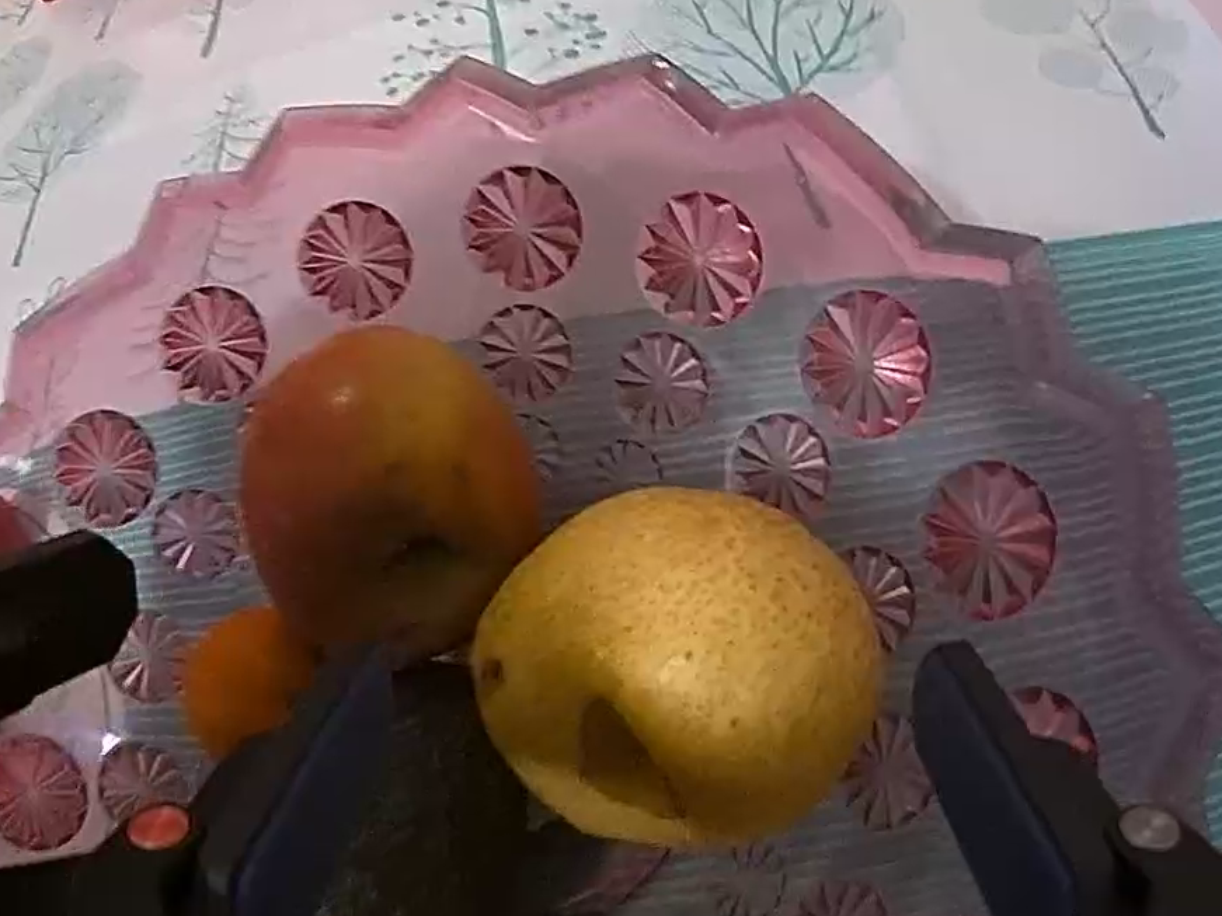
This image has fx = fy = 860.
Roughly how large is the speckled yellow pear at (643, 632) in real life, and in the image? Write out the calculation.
True span ~ 6.3 cm
Edge pixels: (548, 537), (814, 803)
Span in pixels = sqrt((814 - 548)**2 + (803 - 537)**2) = 376 px
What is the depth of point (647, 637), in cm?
12.7
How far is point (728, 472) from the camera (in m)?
0.189
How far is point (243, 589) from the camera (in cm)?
19.9
